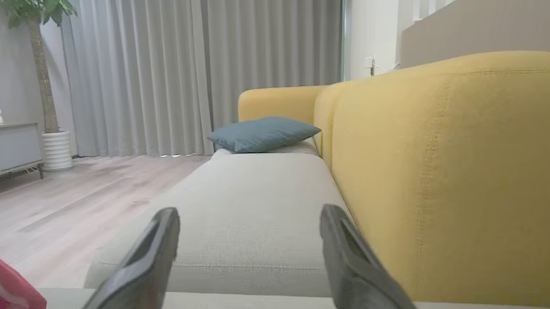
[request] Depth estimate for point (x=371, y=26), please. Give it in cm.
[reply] 230.3 centimetres, roughly.
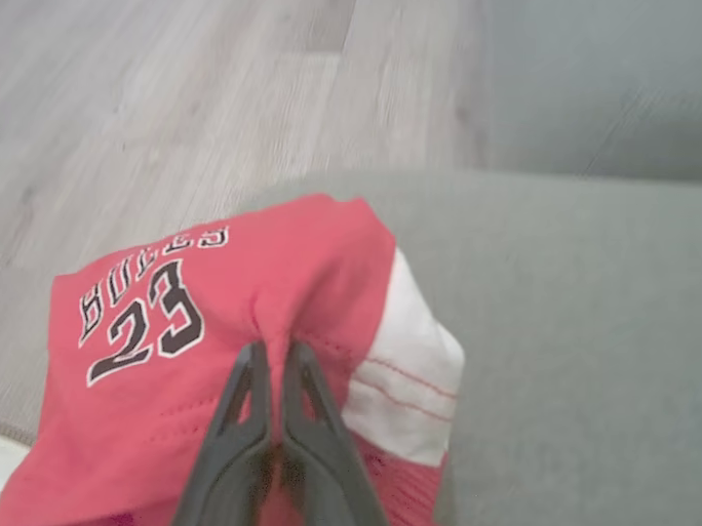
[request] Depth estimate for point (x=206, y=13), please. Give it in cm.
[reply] 120.3 centimetres, roughly.
